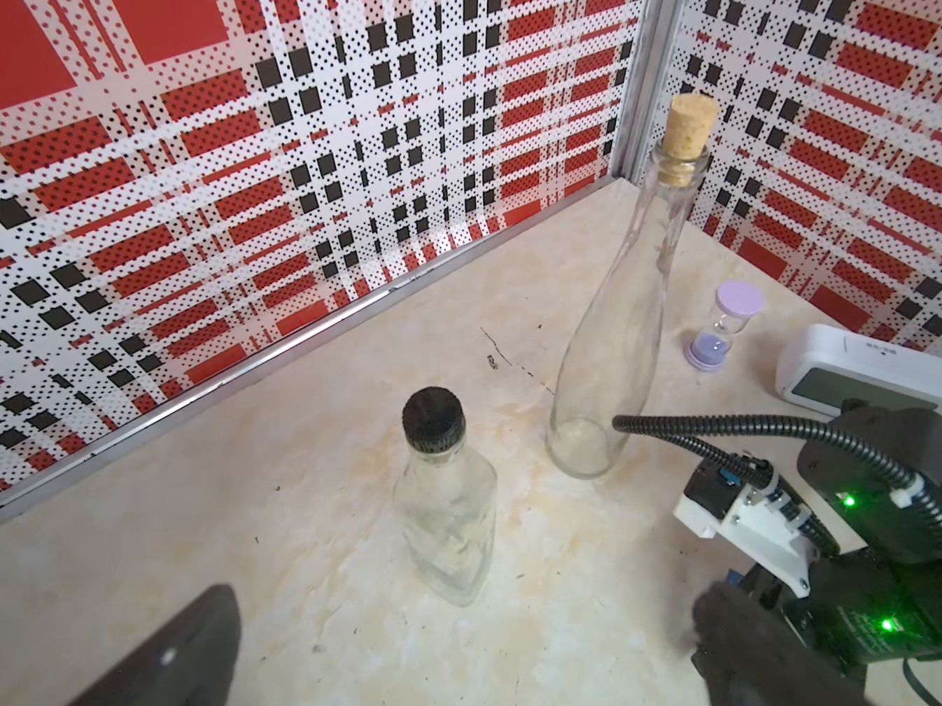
L/R offset to the black cap located at (433,411) ... left: 1.5 cm
the bottle located at (606,376) distance from fingertips ... 28.6 cm
the black cap located at (433,411) range from camera ... 21.7 cm
